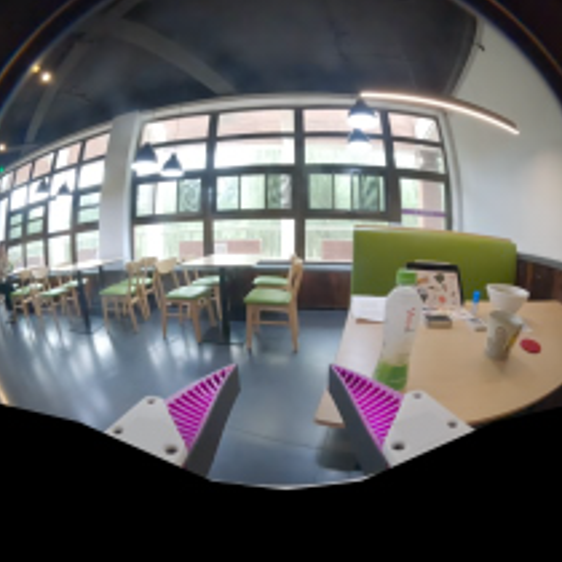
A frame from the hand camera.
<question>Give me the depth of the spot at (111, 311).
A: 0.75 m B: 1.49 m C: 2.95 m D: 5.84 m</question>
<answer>C</answer>
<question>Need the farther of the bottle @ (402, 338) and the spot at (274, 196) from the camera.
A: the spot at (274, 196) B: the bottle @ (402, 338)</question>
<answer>A</answer>
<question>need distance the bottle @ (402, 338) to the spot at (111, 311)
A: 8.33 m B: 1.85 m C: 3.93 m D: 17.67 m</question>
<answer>C</answer>
